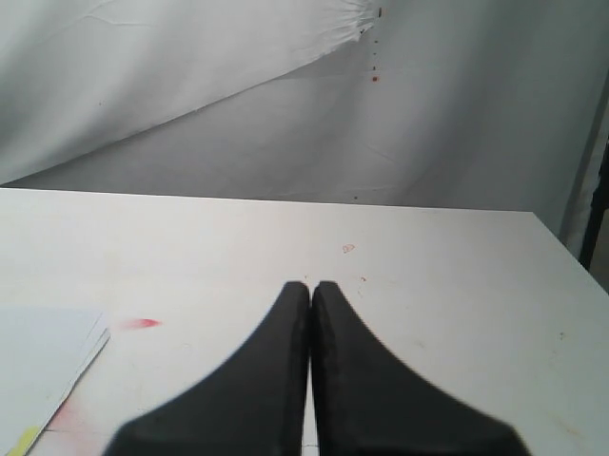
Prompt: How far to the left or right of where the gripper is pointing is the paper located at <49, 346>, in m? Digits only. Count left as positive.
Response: 0.211

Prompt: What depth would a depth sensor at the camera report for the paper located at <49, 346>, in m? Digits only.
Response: 0.396

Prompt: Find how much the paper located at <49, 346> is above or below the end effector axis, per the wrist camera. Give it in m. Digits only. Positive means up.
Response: -0.172

